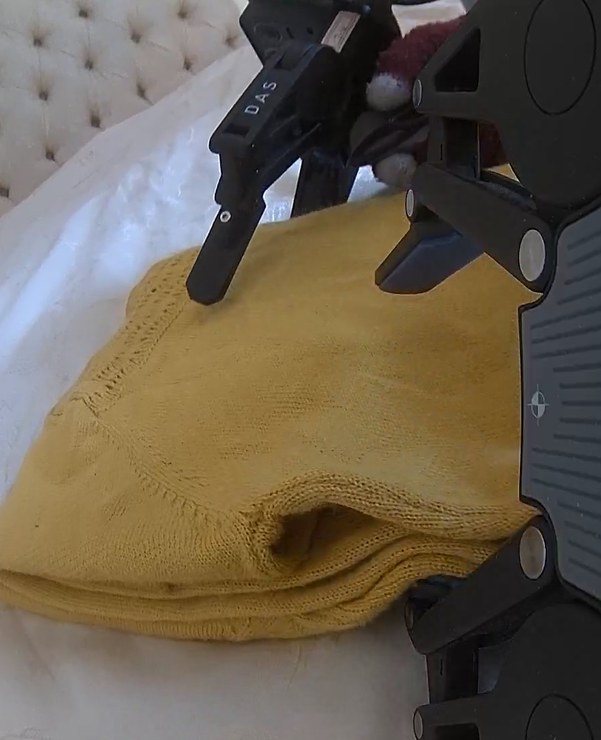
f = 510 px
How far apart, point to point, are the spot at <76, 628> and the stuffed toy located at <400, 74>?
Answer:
approximately 0.275 m
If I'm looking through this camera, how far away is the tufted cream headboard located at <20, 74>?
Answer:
approximately 0.996 m
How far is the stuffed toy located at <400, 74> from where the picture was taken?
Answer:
approximately 0.214 m
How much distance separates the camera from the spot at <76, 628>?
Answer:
approximately 0.143 m
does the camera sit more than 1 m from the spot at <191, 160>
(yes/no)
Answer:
no
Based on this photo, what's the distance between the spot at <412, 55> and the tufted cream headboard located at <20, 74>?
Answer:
approximately 1.265 m
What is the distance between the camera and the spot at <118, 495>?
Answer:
approximately 0.142 m
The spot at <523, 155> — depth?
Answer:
approximately 0.063 m
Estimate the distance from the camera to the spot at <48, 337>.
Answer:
approximately 0.336 m
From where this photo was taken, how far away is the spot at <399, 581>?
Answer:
approximately 0.103 m
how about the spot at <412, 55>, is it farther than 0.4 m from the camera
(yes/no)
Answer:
no
